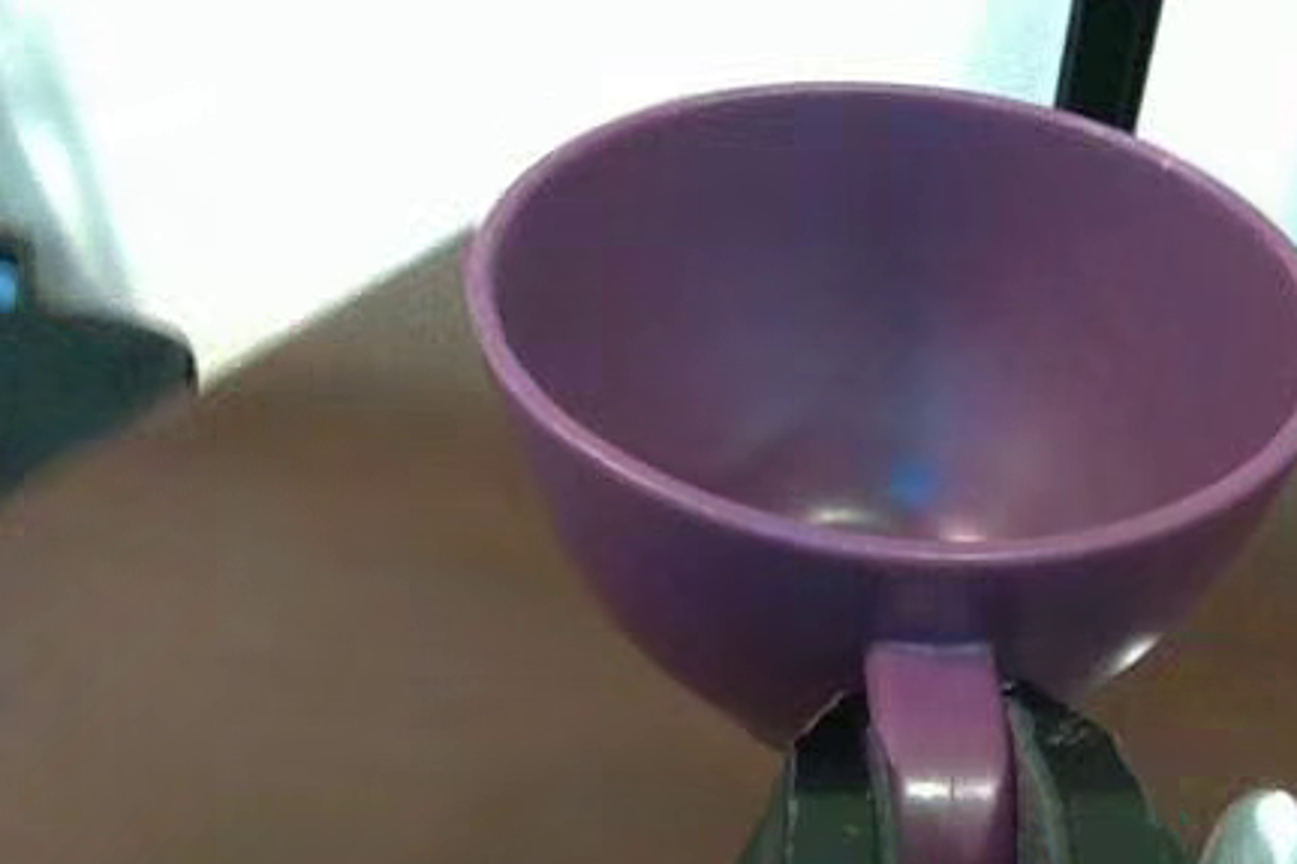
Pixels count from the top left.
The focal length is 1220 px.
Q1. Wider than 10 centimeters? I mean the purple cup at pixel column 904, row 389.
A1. No.

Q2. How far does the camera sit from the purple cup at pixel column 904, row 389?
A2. 7.4 inches.

